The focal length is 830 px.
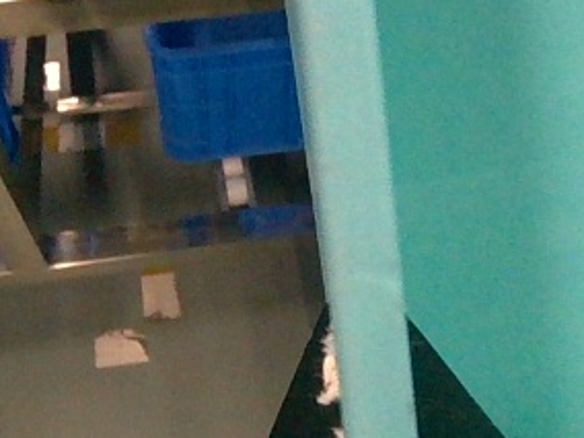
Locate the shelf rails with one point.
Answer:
(79, 5)

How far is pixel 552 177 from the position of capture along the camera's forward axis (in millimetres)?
163

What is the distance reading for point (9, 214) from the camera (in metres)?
0.715

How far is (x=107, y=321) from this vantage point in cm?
117.8

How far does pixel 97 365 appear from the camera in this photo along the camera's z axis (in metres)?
1.135

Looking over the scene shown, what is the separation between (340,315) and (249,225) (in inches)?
33.98

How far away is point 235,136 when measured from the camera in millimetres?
909

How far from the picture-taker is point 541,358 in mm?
175

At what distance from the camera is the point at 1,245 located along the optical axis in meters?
0.788

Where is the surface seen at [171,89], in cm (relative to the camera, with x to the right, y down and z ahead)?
(-12.2, -13.2, 83.8)

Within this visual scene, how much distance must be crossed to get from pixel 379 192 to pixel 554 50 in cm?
10.0

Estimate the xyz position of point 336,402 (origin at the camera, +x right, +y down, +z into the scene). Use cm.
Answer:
(0.4, 1.6, 7.7)

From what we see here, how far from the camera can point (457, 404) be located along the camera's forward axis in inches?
3.08
